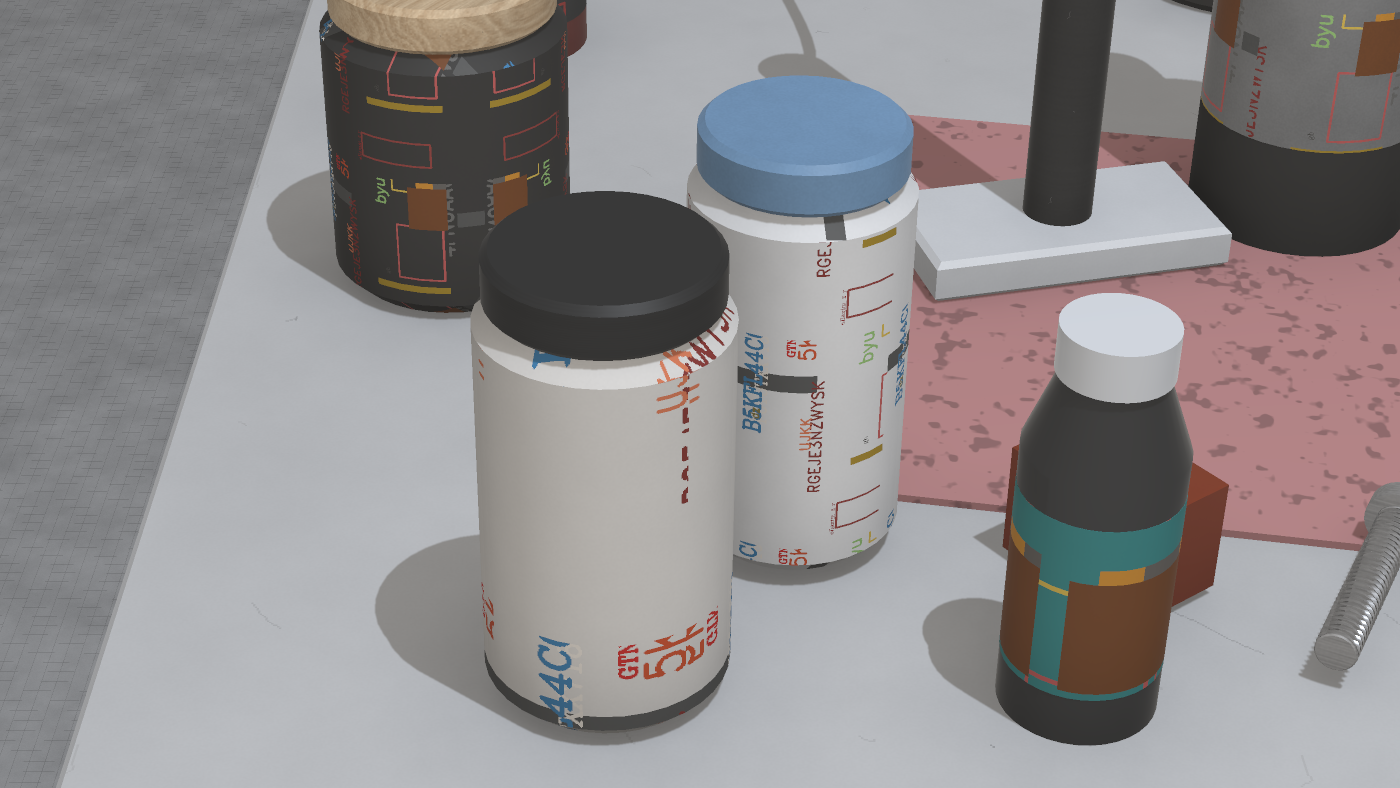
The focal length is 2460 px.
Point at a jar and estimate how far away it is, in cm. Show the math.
Location: (605, 458)
Edges: (605, 191), (605, 732)
Apparent span = 732 - 191 = 541 px
True span ≈ 13.8 cm
Distance = focal length · true span / apparent span = 2460 · 13.8 / 541 = 62.8 cm
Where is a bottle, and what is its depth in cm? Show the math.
Location: (1096, 526)
Edges: (1069, 743), (1125, 294)
Apparent span = √((1125 - 1069)² + (743 - 294)²) = 452 px
True span ≈ 12.0 cm
Distance = focal length · true span / apparent span = 2460 · 12.0 / 452 = 65.3 cm
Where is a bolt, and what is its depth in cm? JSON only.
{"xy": [1364, 583], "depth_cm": 66.8}
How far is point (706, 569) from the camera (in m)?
0.617
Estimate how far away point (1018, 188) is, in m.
0.857
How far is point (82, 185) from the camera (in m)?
2.448
